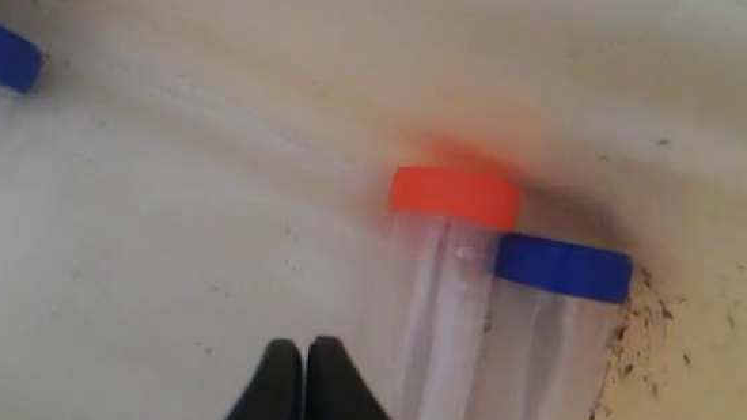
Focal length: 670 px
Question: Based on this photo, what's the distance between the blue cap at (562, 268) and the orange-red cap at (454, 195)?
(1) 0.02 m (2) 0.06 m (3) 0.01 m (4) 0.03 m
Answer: 4

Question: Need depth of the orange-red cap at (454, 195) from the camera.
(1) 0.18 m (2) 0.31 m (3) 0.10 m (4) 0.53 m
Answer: 1

